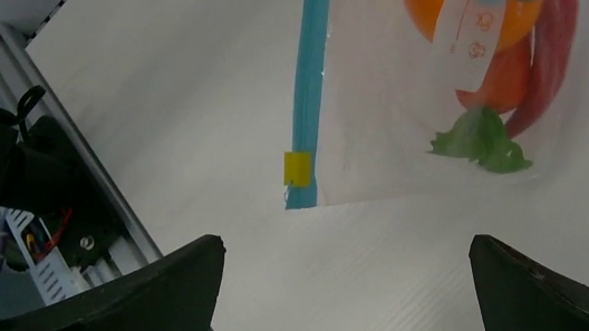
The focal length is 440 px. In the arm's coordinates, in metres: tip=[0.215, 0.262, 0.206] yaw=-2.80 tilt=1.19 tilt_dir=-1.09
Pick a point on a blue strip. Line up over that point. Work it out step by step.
Blue strip: pixel (318, 25)
Going straight down, the gripper lands at: (434, 283)
Offset right in the image ≈ -0.012 m
Offset up in the image ≈ 0.090 m
Image right, in the arm's axes = (cos(yaw), sin(yaw)) = (cos(-2.80), sin(-2.80)) = (-0.942, -0.335)
Image up, in the arm's axes = (-sin(yaw), cos(yaw)) = (0.335, -0.942)
Move = offset right × image right + offset up × image up = -0.012 × (-0.942, -0.335) + 0.090 × (0.335, -0.942) = (0.041, -0.081) m
Goal = tip + move = (0.215, 0.262) + (0.041, -0.081) = (0.256, 0.181) m
Length of the move = √(0.041² + (-0.081)²) = 0.091 m
Already lined up (within 0.02 m)? 0.091 ≥ 0.02, so no
